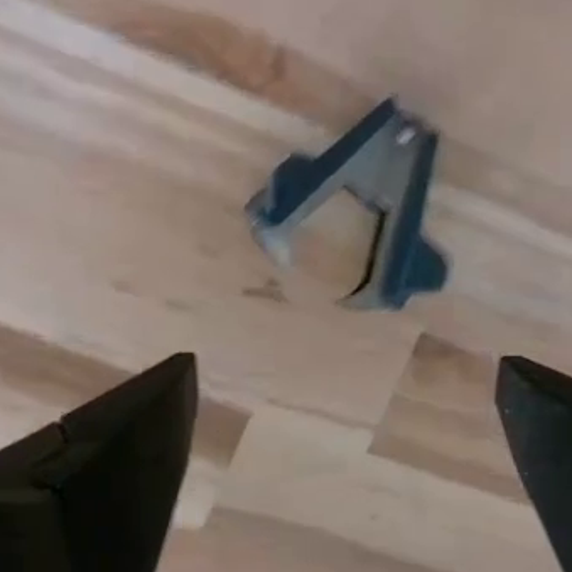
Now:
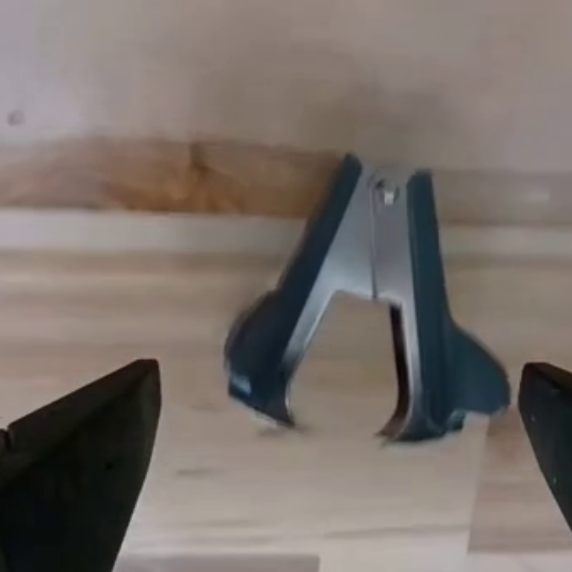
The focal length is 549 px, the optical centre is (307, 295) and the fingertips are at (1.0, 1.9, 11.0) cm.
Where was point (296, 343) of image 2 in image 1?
[300, 212]
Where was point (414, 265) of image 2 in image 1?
[406, 191]
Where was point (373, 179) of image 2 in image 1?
[399, 124]
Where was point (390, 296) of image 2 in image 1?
[383, 201]
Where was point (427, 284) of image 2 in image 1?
[411, 207]
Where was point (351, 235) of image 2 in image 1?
[369, 154]
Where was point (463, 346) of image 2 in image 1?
[422, 251]
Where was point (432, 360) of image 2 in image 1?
[397, 254]
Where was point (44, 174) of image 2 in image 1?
[171, 30]
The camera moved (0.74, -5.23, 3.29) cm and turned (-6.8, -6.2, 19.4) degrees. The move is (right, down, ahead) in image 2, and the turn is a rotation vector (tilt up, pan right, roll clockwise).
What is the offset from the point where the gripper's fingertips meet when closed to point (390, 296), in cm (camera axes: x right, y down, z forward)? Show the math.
Match in image 1: (383, 201)
Lens distortion: small
Without the rotation = (383, 201) rotated by (6.8, 6.2, -19.4) degrees = (398, 100)
Parallax in y = 100 - 296 = -196 px
Pixels from centre = 100 - 295 = -195 px
Depth = (focal length · move down - pixels from centre · move ahead) / parallax = (549 · (-5.23) - (-195) · 3.29) / (-196) = (-2871.27 - (-641.55)) / (-196) = -2229.72 / (-196) = 11.4 cm
Right of the camera = (x - centre x) · depth / focal length = (390 - 307) · 11.4 / 549 = 1.7 cm
Down from the camera = (y - centre y) · depth / focal length = (296 - 295) · 11.4 / 549 = 0.0 cm
From the fingertips = (right, down, depth) - fingertips = (1.7, 0.0, 11.4) - (1.0, 1.9, 11.0) = (0.7, -1.9, 0.4) cm
Between the fingers? maybe
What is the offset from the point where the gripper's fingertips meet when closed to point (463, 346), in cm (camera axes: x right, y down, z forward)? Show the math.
Match in image 1: (422, 251)
Lens distortion: small
Without the rotation = (422, 251) rotated by (6.8, 6.2, -19.4) degrees = (454, 135)
Parallax in y = 135 - 346 = -211 px
Pixels from centre = 135 - 295 = -160 px
Depth = (focal length · move down - pixels from centre · move ahead) / parallax = (549 · (-5.23) - (-160) · 3.29) / (-211) = (-2871.27 - (-526.4)) / (-211) = -2344.87 / (-211) = 11.1 cm
Right of the camera = (x - centre x) · depth / focal length = (463 - 307) · 11.1 / 549 = 3.2 cm
Down from the camera = (y - centre y) · depth / focal length = (346 - 295) · 11.1 / 549 = 1.0 cm
From the fingertips = (right, down, depth) - fingertips = (3.2, 1.0, 11.1) - (1.0, 1.9, 11.0) = (2.2, -0.9, 0.1) cm
Between the fingers? maybe
